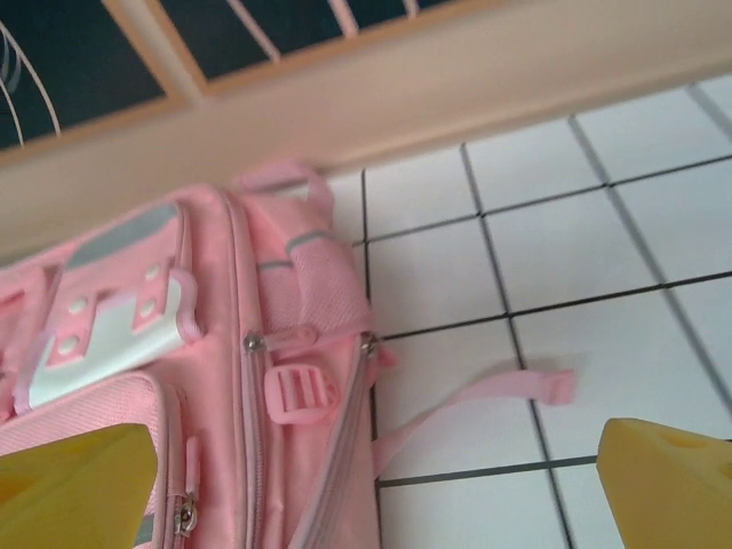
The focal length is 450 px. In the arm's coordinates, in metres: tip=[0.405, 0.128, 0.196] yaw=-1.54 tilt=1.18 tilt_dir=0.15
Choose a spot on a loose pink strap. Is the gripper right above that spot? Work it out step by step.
Loose pink strap: pixel (501, 386)
Where the gripper would land: below the picture
Error right in the picture ≈ 0.028 m
Error up in the picture ≈ 0.098 m
Picture right, in the arm's axes = (cos(yaw), sin(yaw)) = (cos(-1.54), sin(-1.54)) = (0.031, -1.000)
Picture up, in the arm's axes = (-sin(yaw), cos(yaw)) = (1.000, 0.031)
Move = error right × picture right + error up × picture up = 0.028 × (0.031, -1.000) + 0.098 × (1.000, 0.031) = (0.099, -0.025) m
New position = tip + move = (0.405, 0.128) + (0.099, -0.025) = (0.504, 0.103) m
Length of the move = √(0.099² + (-0.025)²) = 0.102 m
Lined up (within 0.02 m)? 0.102 ≥ 0.02, so no
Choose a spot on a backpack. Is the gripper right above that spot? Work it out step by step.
Backpack: pixel (229, 378)
Where the gripper would land: below the picture
Error right in the picture ≈ -0.111 m
Error up in the picture ≈ 0.082 m
Picture right, in the arm's axes = (cos(yaw), sin(yaw)) = (cos(-1.54), sin(-1.54)) = (0.031, -1.000)
Picture up, in the arm's axes = (-sin(yaw), cos(yaw)) = (1.000, 0.031)
Move = error right × picture right + error up × picture up = -0.111 × (0.031, -1.000) + 0.082 × (1.000, 0.031) = (0.079, 0.114) m
New position = tip + move = (0.405, 0.128) + (0.079, 0.114) = (0.484, 0.242) m
Length of the move = √(0.079² + 0.114²) = 0.139 m
Lined up (within 0.02 m)? 0.139 ≥ 0.02, so no
